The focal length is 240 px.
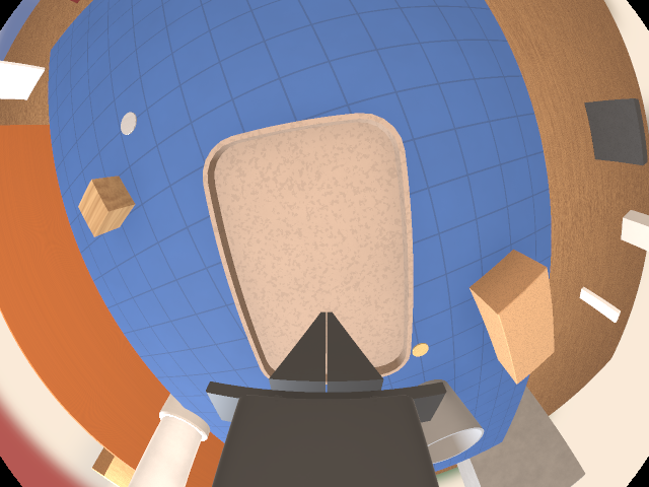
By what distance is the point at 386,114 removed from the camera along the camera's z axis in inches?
6.36

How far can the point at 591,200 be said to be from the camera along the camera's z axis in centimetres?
104.7

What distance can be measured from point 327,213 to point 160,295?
19.2 cm

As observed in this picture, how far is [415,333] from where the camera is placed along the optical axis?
0.719ft

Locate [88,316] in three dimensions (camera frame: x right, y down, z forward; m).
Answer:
(-0.491, 0.151, 0.314)

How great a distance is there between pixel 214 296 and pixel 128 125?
0.620 ft

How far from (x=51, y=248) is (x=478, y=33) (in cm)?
73.2

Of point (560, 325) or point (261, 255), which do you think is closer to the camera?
point (261, 255)

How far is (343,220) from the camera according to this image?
0.601ft

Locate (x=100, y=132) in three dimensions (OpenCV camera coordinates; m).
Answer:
(-0.235, -0.117, 0.156)

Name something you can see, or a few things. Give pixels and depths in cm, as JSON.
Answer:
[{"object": "block", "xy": [105, 204], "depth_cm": 14.4}, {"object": "box", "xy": [517, 312], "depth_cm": 15.6}, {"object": "coin", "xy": [420, 349], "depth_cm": 22.4}, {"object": "cup", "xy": [450, 424], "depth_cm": 16.8}, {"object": "tray", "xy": [316, 233], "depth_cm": 18.6}]

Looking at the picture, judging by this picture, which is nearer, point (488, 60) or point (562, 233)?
point (488, 60)

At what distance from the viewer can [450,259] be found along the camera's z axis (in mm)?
196

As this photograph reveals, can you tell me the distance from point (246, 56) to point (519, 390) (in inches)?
23.27

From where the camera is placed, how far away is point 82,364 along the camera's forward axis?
0.830 ft

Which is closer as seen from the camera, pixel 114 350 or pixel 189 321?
pixel 189 321

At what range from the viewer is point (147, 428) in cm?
32.2

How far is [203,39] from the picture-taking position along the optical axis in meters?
0.14
